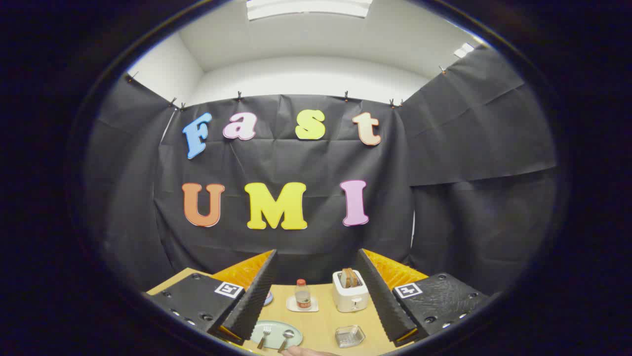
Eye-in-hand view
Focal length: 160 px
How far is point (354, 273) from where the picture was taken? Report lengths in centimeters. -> 54 cm
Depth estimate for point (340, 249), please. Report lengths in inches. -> 34 in
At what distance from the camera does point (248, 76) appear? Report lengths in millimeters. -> 1043 mm
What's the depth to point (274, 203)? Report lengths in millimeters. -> 866 mm
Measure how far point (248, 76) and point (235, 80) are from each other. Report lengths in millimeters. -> 127 mm
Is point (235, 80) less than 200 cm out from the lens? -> Yes
